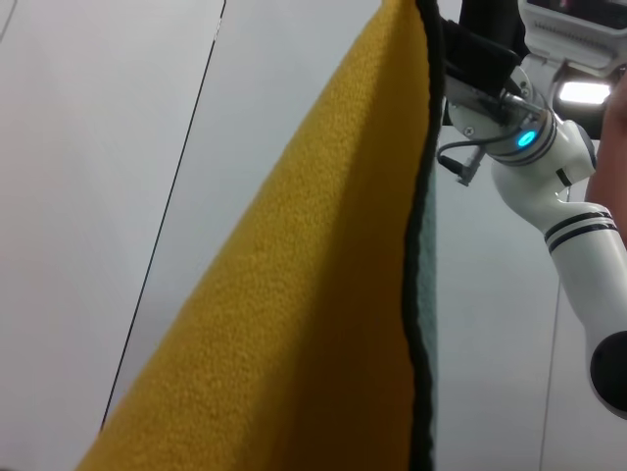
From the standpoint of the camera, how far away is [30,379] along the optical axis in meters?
0.638

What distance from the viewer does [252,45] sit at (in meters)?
0.989

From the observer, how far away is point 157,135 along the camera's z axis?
852mm

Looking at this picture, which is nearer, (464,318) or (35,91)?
(35,91)

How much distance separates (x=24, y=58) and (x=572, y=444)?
1284 mm

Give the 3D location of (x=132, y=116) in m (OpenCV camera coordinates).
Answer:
(-0.228, -0.160, 0.784)

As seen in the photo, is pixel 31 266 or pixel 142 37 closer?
pixel 31 266

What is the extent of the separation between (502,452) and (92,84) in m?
1.124

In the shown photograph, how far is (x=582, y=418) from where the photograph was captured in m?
1.331

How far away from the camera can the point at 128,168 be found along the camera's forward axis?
791 mm

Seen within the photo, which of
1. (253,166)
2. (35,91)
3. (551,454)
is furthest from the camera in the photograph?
(551,454)

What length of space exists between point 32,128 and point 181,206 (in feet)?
1.054

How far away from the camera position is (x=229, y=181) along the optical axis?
3.015 feet

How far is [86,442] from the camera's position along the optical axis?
0.775 m

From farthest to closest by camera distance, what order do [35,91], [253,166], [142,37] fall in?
1. [253,166]
2. [142,37]
3. [35,91]

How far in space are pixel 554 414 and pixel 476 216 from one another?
1.604 ft

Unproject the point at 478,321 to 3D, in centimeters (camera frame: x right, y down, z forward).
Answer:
(40.3, 19.5, 140.9)

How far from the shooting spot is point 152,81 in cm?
82.0

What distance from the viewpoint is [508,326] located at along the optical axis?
1.401 m

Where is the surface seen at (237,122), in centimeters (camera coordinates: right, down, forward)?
(-11.0, -18.5, 94.8)

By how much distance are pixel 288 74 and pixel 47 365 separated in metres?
0.570

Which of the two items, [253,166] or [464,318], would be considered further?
[464,318]

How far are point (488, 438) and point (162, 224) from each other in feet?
2.901
